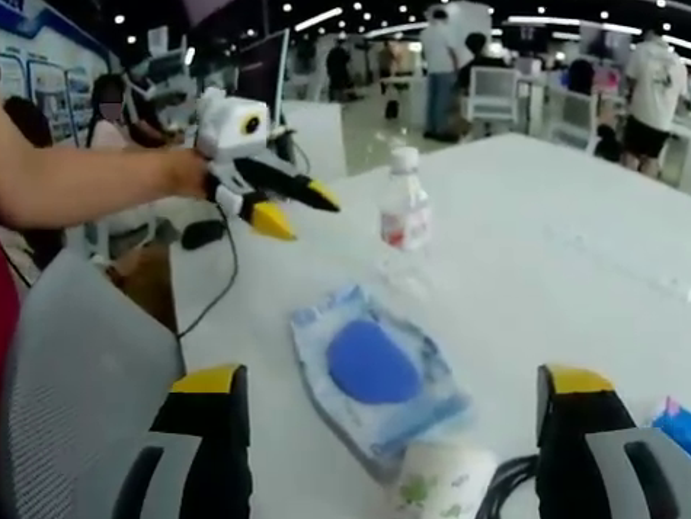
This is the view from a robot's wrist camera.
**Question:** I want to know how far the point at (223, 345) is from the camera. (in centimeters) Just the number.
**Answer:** 35.0

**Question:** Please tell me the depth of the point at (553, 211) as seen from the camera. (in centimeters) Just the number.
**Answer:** 49.6

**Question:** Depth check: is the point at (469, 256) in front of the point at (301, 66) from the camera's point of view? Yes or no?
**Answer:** yes

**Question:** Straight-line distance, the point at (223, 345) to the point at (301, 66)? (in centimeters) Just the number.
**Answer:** 575.2

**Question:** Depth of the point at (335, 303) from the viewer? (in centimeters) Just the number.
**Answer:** 36.4

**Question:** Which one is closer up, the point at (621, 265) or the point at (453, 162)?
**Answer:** point at (621, 265)

